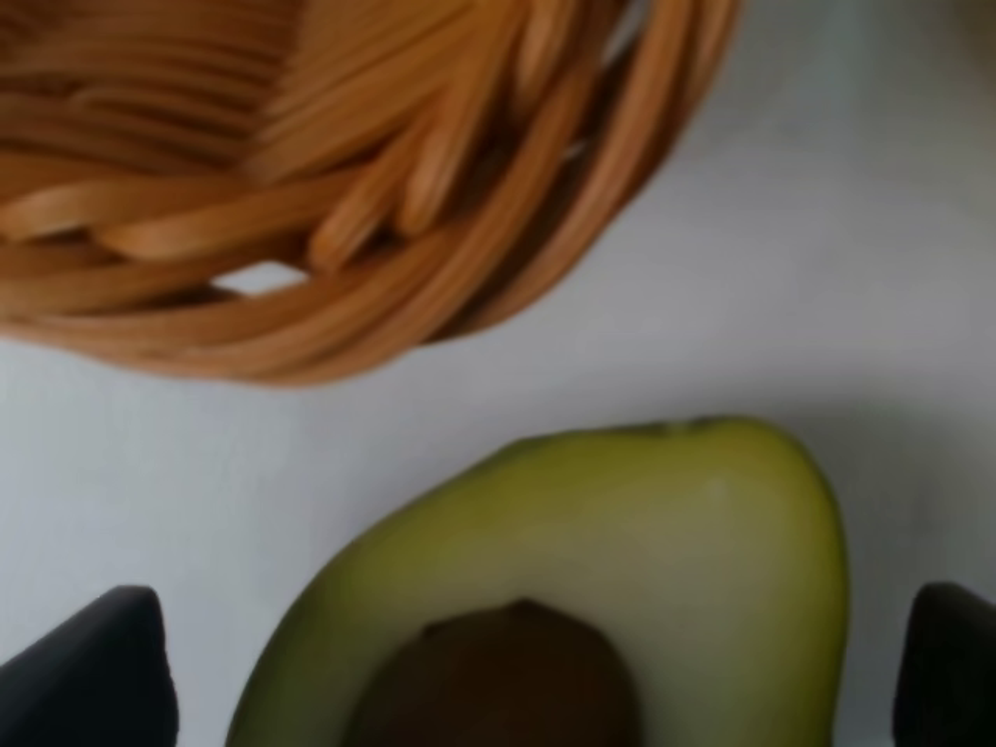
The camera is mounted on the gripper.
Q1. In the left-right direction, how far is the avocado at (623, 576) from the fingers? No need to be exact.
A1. Roughly 1 cm to the right for the avocado at (623, 576).

